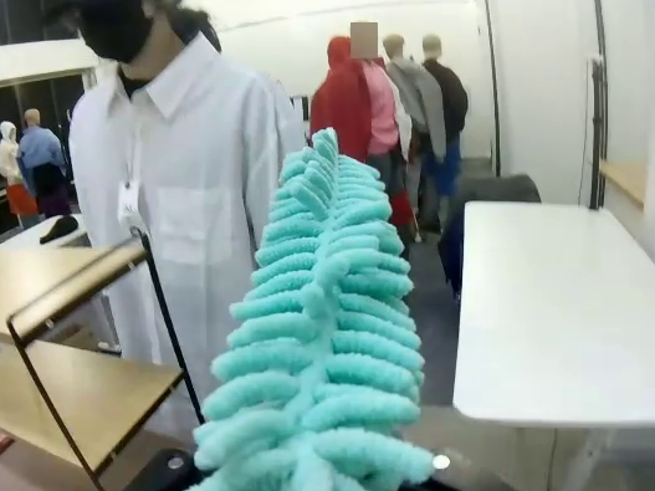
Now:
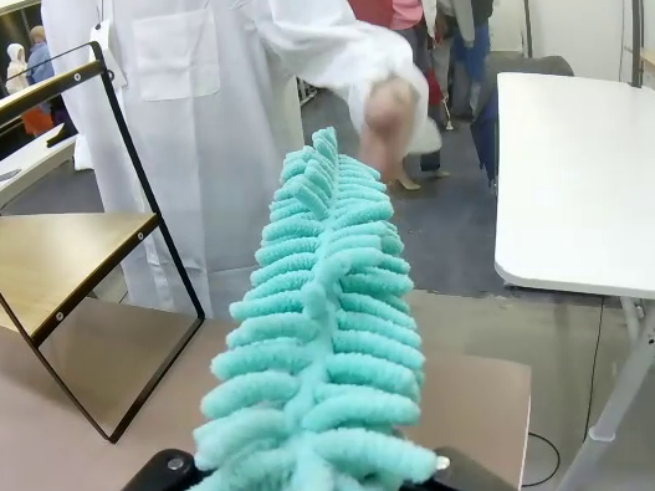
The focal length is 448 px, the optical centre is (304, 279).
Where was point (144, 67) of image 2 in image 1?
[166, 232]
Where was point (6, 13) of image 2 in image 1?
[1, 86]
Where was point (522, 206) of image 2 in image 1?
[477, 354]
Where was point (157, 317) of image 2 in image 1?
[172, 444]
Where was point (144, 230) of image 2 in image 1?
[175, 384]
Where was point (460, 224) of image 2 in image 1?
[426, 338]
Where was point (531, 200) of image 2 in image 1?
[485, 347]
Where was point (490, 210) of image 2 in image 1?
[455, 324]
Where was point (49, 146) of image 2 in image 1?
[41, 243]
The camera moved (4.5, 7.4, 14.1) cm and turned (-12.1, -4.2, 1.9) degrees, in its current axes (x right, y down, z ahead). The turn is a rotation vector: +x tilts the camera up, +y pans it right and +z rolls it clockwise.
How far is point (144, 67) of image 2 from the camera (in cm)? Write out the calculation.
Same point in image 1: (166, 232)
Lens distortion: too large to triangulate
Depth by eye ≈ 57.2 cm
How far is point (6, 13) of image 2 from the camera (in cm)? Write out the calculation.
Same point in image 1: (1, 86)
Lens distortion: too large to triangulate
Depth by eye ≈ 420.7 cm
